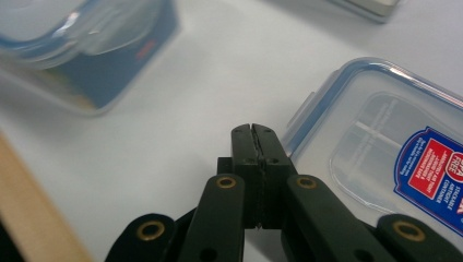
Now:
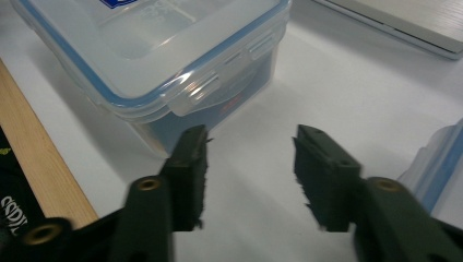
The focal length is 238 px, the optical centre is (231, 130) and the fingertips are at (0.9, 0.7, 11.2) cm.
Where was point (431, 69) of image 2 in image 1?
[359, 30]
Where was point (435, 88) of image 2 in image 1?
[361, 48]
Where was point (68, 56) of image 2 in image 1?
out of view
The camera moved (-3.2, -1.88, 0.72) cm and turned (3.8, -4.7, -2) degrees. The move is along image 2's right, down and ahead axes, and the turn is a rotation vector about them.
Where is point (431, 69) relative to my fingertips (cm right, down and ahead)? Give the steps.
Same point in image 1: (359, 30)
Lens distortion: small
With the camera's turn undone = (359, 30) rotated by (-3.8, 4.7, 2) degrees = (385, 49)
Shift in x = 385 - 431 = -46 px
Pixels from centre = 385 - 231 = 154 px
Depth = (focal length * move right - pixels from centre * move ahead) / shift = (238 * (-3.2) - 154 * 0.72) / (-46) = (-761.6 - 110.88) / (-46) = -872.48 / (-46) = 19.0 cm
Right of the camera ~ 16.2 cm
Down from the camera ~ -5.0 cm
From the fingertips = (right, down, depth) - fingertips = (16.2, -5.0, 19.0) - (0.9, 0.7, 11.2) = (15.3, -5.7, 7.8) cm
Is that point where the fingertips would close? no
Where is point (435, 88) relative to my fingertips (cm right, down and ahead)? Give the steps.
Same point in image 1: (361, 48)
Lens distortion: small
With the camera's turn undone = (361, 48) rotated by (-3.8, 4.7, 2) degrees = (387, 67)
Shift in x = 387 - 435 = -48 px
Pixels from centre = 387 - 231 = 156 px
Depth = (focal length * move right - pixels from centre * move ahead) / shift = (238 * (-3.2) - 156 * 0.72) / (-48) = (-761.6 - 112.32) / (-48) = -873.92 / (-48) = 18.2 cm
Right of the camera ~ 15.8 cm
Down from the camera ~ -3.2 cm
From the fingertips = (right, down, depth) - fingertips = (15.8, -3.2, 18.2) - (0.9, 0.7, 11.2) = (14.9, -3.9, 7.0) cm
Is that point where the fingertips would close? no
